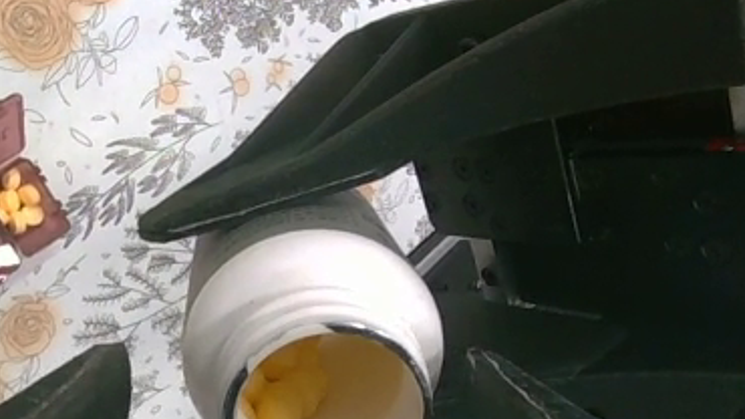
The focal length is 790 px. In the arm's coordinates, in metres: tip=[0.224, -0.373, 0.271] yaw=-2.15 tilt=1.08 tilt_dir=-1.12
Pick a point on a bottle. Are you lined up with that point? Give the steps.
Bottle: at (311, 323)
Where the gripper would land if lowered straight down: (295, 366)
Gap right in the image ~ -0.013 m (measured in the arm's xy plane; from this camera angle, the point appears right of the landing spot)
Gap up in the image ~ 0.011 m
Image right, in the arm's axes = (cos(yaw), sin(yaw)) = (cos(-2.15), sin(-2.15)) = (-0.547, -0.837)
Image up, in the arm's axes = (-sin(yaw), cos(yaw)) = (0.837, -0.547)
Move = gap right * image right + gap up * image up = -0.013 * (-0.547, -0.837) + 0.011 * (0.837, -0.547) = (0.016, 0.005) m
Target = tip + move = (0.224, -0.373) + (0.016, 0.005) = (0.240, -0.368) m
Length of the move = sqrt(0.016**2 + 0.005**2) = 0.017 m
Lined up (within 0.02 m)? 0.017 < 0.02, so yes
